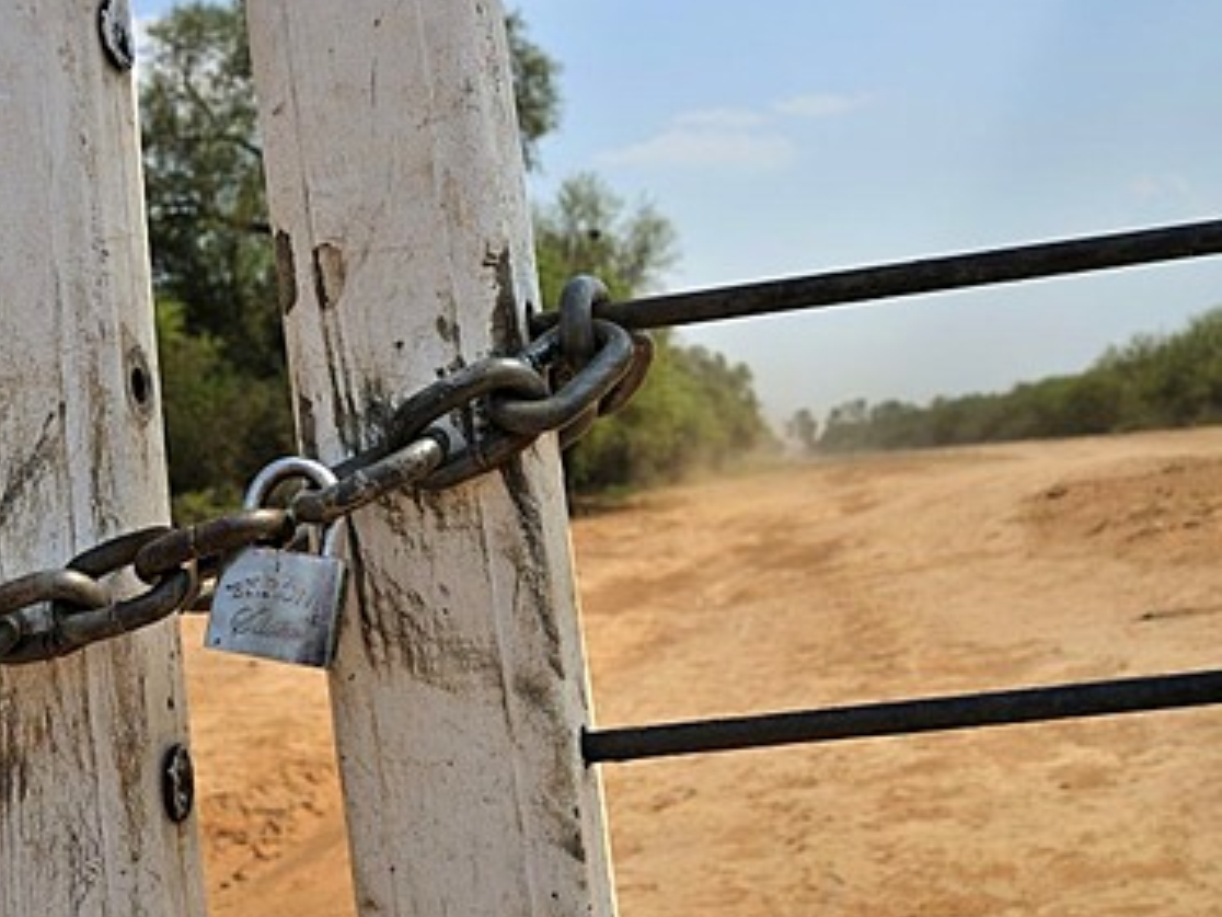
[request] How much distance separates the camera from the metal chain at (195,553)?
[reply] 818 mm
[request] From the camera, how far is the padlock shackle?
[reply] 842 mm
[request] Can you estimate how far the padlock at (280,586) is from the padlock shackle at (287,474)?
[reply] 44 mm
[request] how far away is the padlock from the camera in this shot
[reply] 836 mm
